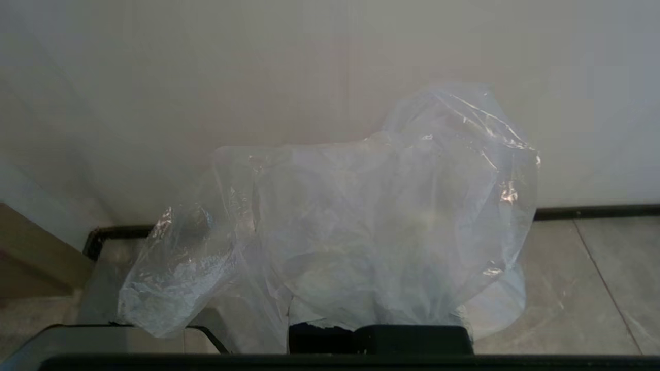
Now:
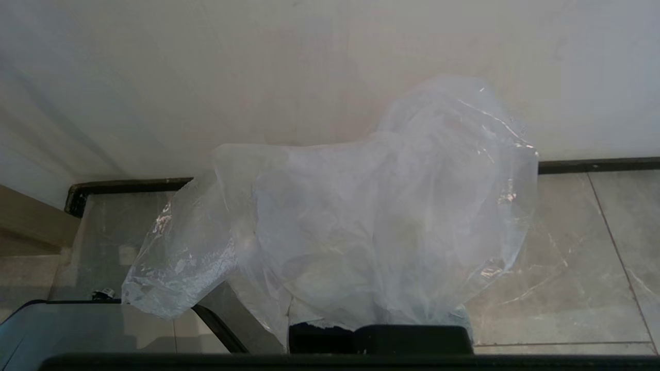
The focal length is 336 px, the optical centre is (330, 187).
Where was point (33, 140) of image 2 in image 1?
[69, 184]
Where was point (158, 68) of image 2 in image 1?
[190, 119]
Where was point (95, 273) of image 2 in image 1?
[103, 315]
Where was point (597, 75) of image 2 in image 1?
[562, 128]
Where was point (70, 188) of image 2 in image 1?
[90, 233]
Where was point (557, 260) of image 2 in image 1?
[552, 303]
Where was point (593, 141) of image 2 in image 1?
[572, 189]
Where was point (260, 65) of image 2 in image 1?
[276, 118]
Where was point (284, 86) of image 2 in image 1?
[295, 136]
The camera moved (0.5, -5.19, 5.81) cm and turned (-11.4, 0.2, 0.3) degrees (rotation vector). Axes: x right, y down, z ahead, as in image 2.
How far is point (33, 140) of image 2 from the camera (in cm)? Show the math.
In image 1: (69, 184)
Lens distortion: small
Corrected for the turn = (69, 184) rotated by (11.4, -0.2, -0.3) degrees = (61, 117)
Disparity in x = 61 - 33 = 28 px
Pixels from centre = 61 - 330 = -269 px
Depth = (focal length * move right - pixels from centre * move ahead) / disparity = (336 * 0.5 - (-269) * 5.81) / 28 = (168 - (-1562.89)) / 28 = 1730.89 / 28 = 61.8 cm
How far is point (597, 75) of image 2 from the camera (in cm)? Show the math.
In image 1: (562, 128)
Lens distortion: small
Corrected for the turn = (562, 128) rotated by (11.4, -0.2, -0.3) degrees = (573, 55)
Disparity in x = 573 - 597 = -24 px
Pixels from centre = 573 - 330 = 243 px
Depth = (focal length * move right - pixels from centre * move ahead) / disparity = (336 * 0.5 - 243 * 5.81) / (-24) = (168 - 1411.83) / (-24) = -1243.83 / (-24) = 51.8 cm
